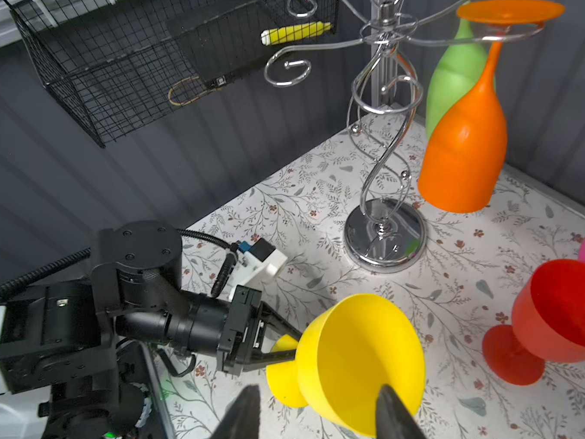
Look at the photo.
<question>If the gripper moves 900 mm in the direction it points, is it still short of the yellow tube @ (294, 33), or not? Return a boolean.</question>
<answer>False</answer>
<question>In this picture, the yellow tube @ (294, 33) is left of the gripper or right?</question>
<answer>My answer: left.</answer>
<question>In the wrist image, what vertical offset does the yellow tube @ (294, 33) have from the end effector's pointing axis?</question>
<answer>140 mm up.</answer>
